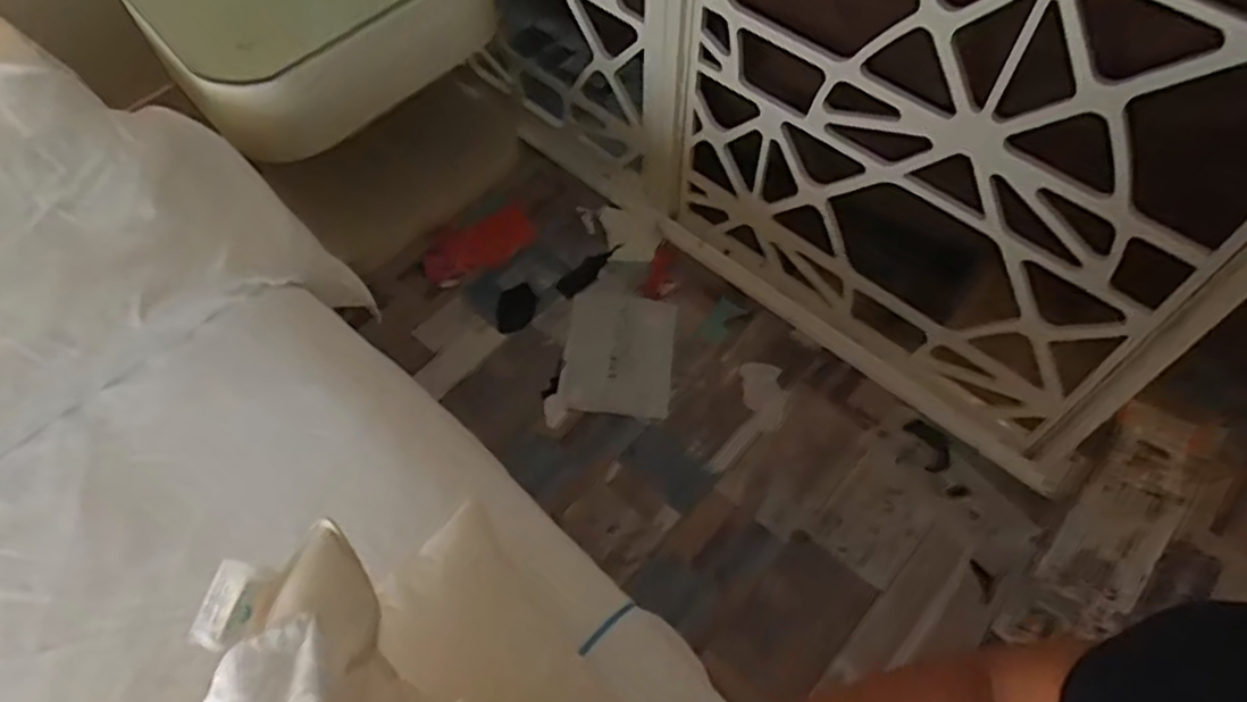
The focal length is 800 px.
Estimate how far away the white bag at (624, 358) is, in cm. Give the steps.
Endpoints: (611, 280), (611, 414)
Real size ≈ 26.9 cm
Size in pixels = 414 − 280 = 134 px
Depth = focal length × real size / size in pixels = 800 × 26.9 / 134 = 160.6 cm
